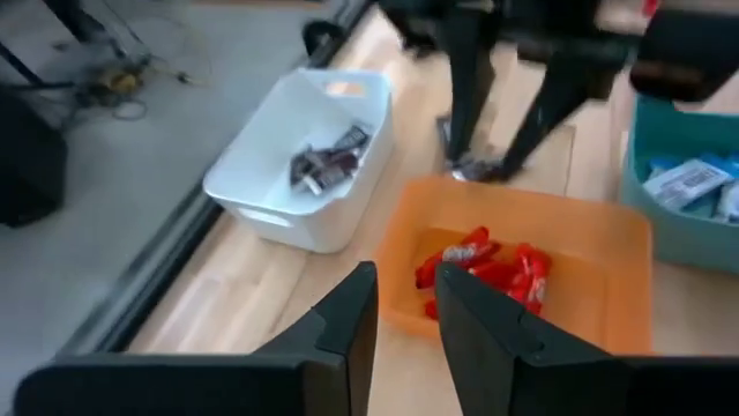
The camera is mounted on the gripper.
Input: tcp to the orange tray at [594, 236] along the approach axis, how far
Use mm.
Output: 176 mm
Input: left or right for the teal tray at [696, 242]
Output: right
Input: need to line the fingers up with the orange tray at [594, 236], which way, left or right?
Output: right
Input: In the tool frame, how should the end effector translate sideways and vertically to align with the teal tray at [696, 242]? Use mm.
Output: right: 216 mm; down: 53 mm
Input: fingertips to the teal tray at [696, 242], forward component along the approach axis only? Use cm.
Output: 14.0 cm
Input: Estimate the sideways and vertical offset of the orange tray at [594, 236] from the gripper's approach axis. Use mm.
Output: right: 166 mm; down: 65 mm
